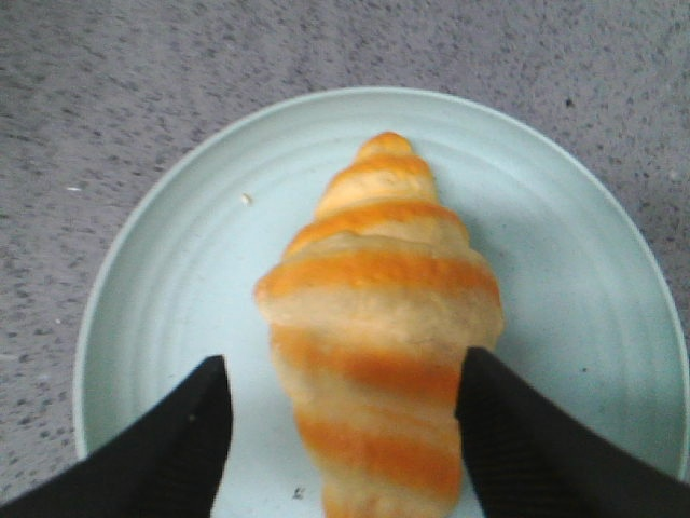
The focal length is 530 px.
pixel 644,468 range from camera: 7.0 centimetres
straight-line distance pixel 435,408 to pixel 588,139: 14.7 centimetres
pixel 588,139 z-depth: 23.5 centimetres
viewer distance to pixel 459,160: 21.6 centimetres
Distance (pixel 637,298, pixel 274,422): 13.7 centimetres
